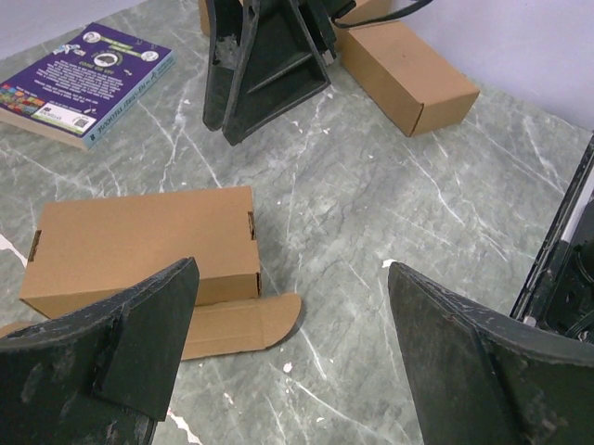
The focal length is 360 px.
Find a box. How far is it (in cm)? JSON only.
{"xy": [425, 96], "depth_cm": 43.7}
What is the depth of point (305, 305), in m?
0.334
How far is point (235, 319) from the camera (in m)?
0.317
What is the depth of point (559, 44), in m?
0.504
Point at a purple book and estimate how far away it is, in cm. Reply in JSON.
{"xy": [67, 97], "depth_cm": 43.7}
